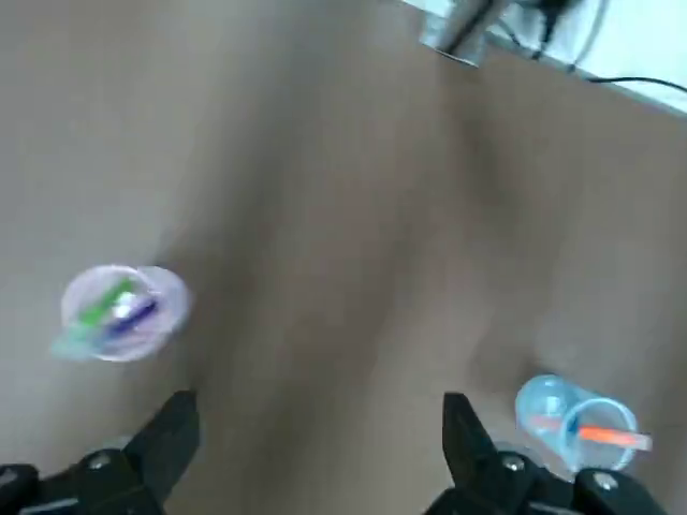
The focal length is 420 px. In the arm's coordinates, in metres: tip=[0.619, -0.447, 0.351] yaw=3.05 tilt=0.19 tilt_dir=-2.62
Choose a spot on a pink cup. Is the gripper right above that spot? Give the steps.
Pink cup: pixel (121, 311)
Spot straight below the gripper: (298, 300)
Offset right in the image: about -0.181 m
Offset up in the image: about -0.003 m
Image right, in the arm's axes = (cos(yaw), sin(yaw)) = (cos(3.05), sin(3.05)) = (-0.996, 0.091)
Image up, in the arm's axes = (-sin(yaw), cos(yaw)) = (-0.091, -0.996)
Move = offset right * image right + offset up * image up = -0.181 * (-0.996, 0.091) + (-0.003) * (-0.091, -0.996) = (0.181, -0.013) m
New position = tip + move = (0.619, -0.447) + (0.181, -0.013) = (0.800, -0.460) m
Distance to move = sqrt(0.181^2 + (-0.013)^2) = 0.181 m
Lined up (within 0.02 m)? 0.181 >= 0.02, so no
